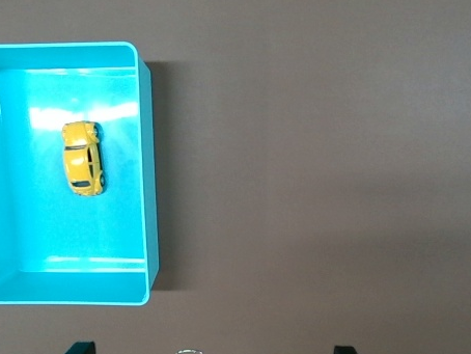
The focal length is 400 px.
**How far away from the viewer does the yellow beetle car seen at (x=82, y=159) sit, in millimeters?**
Estimated at 541 millimeters.

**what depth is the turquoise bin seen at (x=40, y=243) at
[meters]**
I'd estimate 0.606 meters.

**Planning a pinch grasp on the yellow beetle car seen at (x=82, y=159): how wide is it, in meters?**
Maybe 0.047 meters.

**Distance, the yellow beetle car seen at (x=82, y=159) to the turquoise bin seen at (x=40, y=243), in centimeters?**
approx 16.2 centimeters

